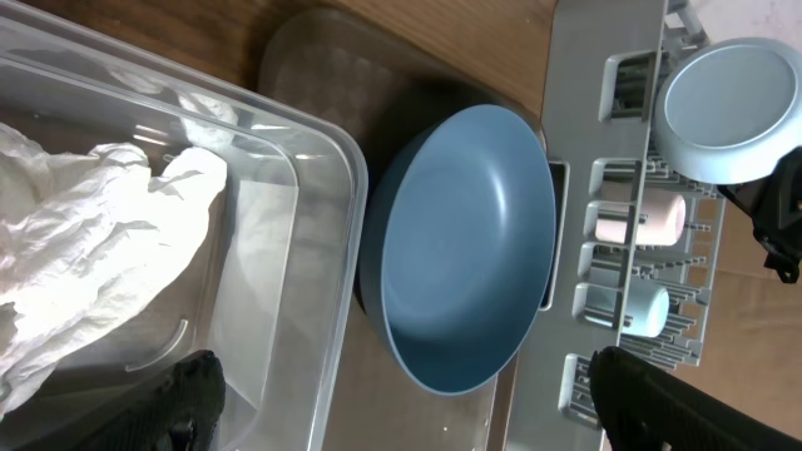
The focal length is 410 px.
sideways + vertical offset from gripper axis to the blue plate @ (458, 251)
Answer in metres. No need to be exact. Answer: 0.05 metres to the right, 0.10 metres down
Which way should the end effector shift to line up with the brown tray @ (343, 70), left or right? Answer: left
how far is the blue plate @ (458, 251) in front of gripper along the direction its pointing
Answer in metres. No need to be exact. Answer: 0.22 metres
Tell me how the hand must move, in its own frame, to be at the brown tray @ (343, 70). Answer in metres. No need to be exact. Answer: 0.04 metres to the left, 0.05 metres up, 0.19 metres forward
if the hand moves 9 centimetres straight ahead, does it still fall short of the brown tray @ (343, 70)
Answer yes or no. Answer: yes
